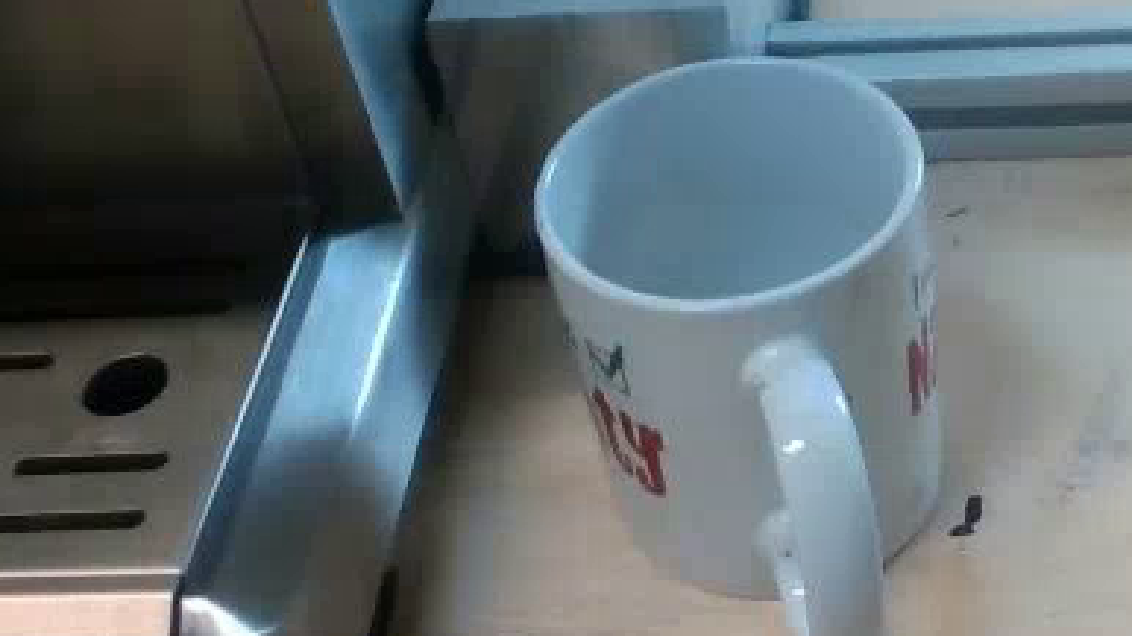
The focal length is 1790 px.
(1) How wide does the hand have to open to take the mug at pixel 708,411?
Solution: approximately 7.7 cm
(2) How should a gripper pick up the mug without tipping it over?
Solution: It should grasp the handle or the body firmly but gently and lift straight up while keeping the mug upright.
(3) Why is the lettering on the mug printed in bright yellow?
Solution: The lettering on the mug is not yellow; it is red and a dark colour.
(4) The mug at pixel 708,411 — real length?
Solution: approximately 12.2 cm
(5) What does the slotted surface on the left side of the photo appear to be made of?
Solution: It appears to be made of metal, most likely stainless steel.
